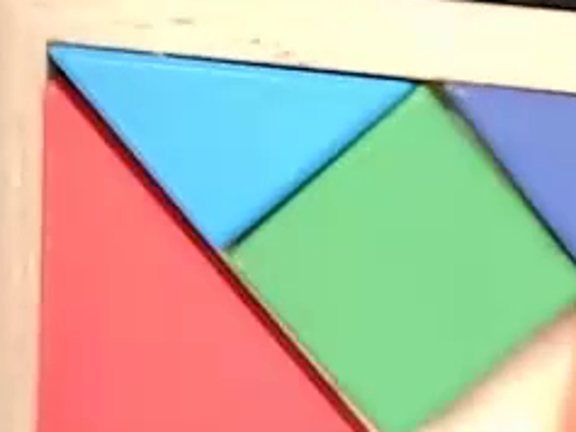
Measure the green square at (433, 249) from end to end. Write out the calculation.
True size ≈ 3.8 cm
Edge pixels: (312, 355), (508, 185)
Size in the image = √((508 − 312)² + (355 − 185)²) = 259 px
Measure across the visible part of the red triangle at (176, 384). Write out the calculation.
True size ≈ 4.2 cm
Edge pixels: (40, 382), (327, 388)
Size in the image = √((327 − 40)² + (388 − 382)²) = 287 px
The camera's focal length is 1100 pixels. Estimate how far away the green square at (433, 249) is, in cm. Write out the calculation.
Depth = focal length × true size ÷ size in the image = 1100 × 3.8 ÷ 259 = 16.1 cm
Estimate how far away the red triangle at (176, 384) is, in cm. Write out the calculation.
Depth = focal length × true size ÷ size in the image = 1100 × 4.2 ÷ 287 = 16.1 cm
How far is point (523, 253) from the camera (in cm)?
15.8
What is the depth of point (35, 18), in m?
0.152
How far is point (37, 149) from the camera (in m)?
0.155
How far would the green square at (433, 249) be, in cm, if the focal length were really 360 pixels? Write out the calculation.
Depth = focal length × true size ÷ size in the image = 360 × 3.8 ÷ 259 = 5.3 cm
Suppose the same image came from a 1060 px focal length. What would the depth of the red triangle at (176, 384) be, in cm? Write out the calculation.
Depth = focal length × true size ÷ size in the image = 1060 × 4.2 ÷ 287 = 15.5 cm
